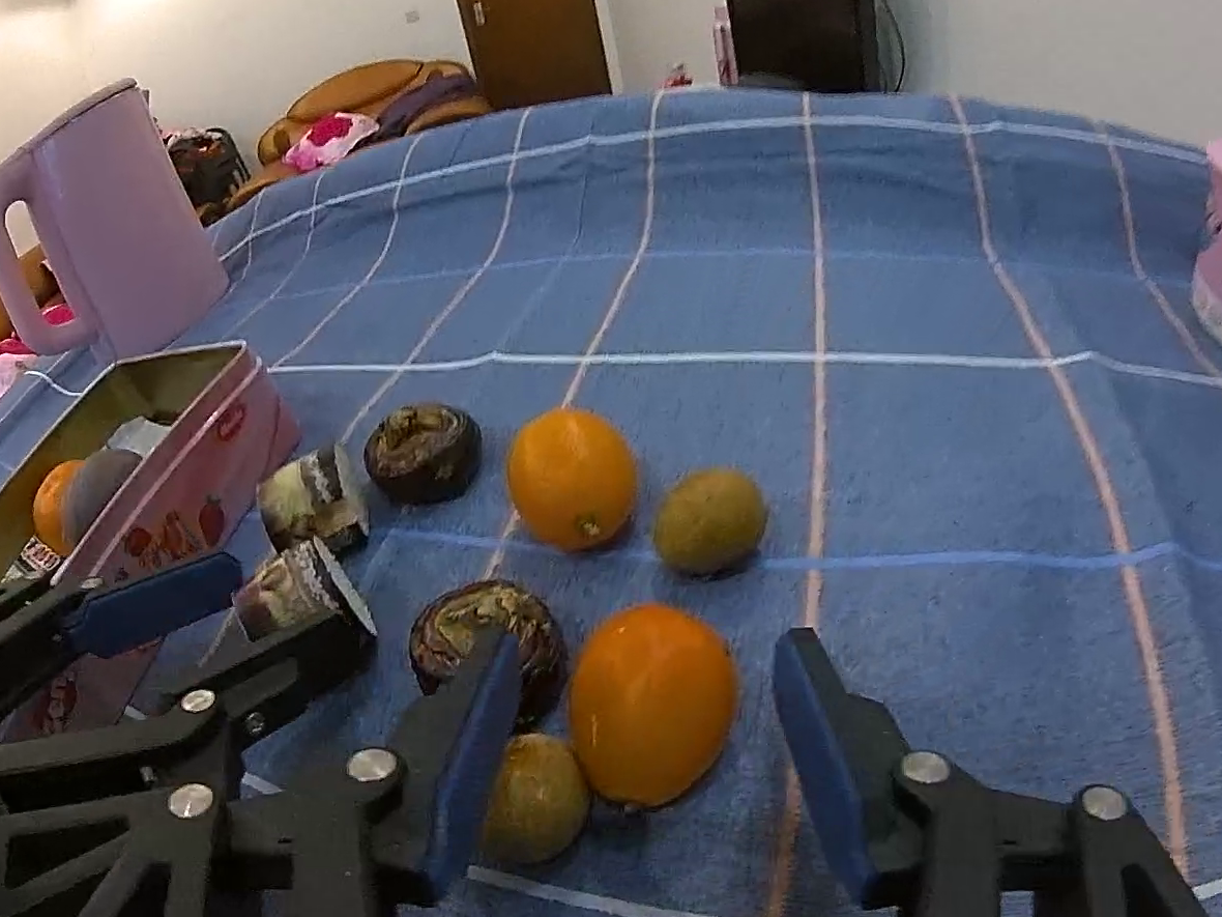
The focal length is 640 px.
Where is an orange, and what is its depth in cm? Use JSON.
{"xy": [655, 687], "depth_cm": 11.4}
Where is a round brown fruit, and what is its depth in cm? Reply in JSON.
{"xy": [540, 795], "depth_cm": 10.9}
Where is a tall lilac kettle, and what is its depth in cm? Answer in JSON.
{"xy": [131, 257], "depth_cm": 34.2}
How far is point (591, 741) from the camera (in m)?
0.11
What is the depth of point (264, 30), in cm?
274.0
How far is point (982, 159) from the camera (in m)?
0.27
